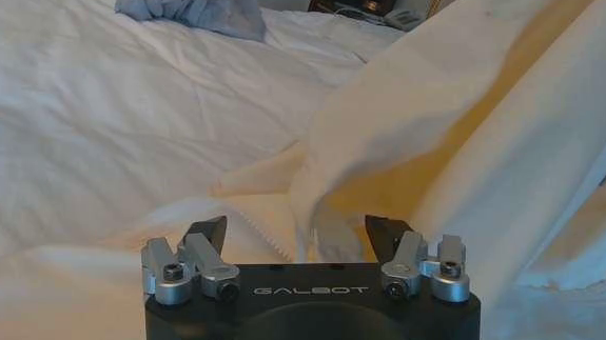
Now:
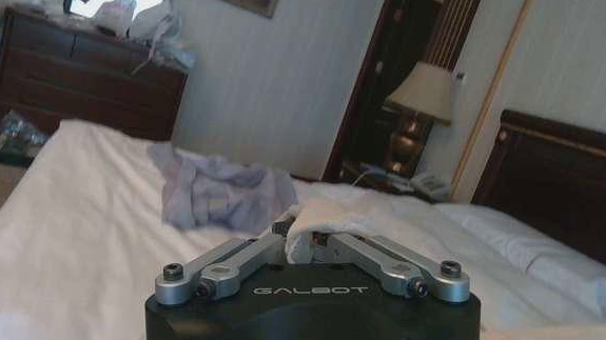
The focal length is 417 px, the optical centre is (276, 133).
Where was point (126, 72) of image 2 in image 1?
out of view
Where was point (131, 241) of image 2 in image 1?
[81, 19]
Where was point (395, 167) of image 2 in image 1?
[371, 6]
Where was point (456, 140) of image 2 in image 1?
out of view
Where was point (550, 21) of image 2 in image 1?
out of view
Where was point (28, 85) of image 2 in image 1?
out of view
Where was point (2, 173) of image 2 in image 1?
out of view
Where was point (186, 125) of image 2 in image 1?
out of view
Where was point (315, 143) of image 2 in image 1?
out of view
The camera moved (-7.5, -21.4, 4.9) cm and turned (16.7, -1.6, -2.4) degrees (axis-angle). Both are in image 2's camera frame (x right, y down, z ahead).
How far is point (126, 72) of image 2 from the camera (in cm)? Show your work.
In image 1: out of view, so can't triangulate
Estimated depth ≈ 280.6 cm
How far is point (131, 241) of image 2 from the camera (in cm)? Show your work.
In image 1: (81, 19)
Lens distortion: small
With the camera's turn undone = (81, 19) rotated by (-16.7, 1.6, 2.4) degrees = (104, 136)
Shift in y = 136 - 241 = -105 px
Pixels from centre = 136 - 133 = 3 px
Depth = (focal length * move down - pixels from centre * move ahead) / shift = (417 * (-21.4) - 3 * 4.9) / (-105) = (-8923.8 - 14.7) / (-105) = -8938.5 / (-105) = 85.1 cm
